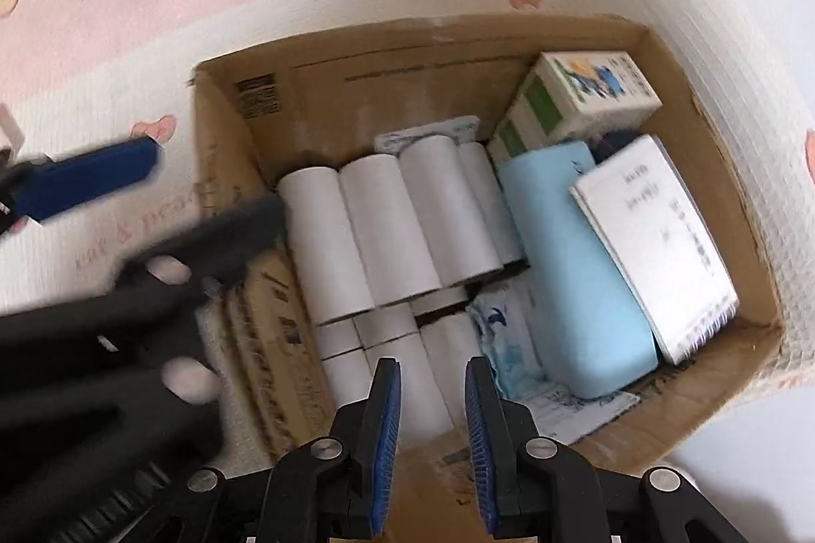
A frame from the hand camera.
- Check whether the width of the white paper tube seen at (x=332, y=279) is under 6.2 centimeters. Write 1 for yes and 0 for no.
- 1
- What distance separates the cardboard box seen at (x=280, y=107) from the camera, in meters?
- Maybe 0.207 meters.
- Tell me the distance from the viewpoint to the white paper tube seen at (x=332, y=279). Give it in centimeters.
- Close to 24.2 centimeters.
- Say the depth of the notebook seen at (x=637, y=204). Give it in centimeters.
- Roughly 23.3 centimeters from the viewpoint.
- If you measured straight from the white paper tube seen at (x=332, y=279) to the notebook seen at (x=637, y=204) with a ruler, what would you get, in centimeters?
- About 19.3 centimeters apart.
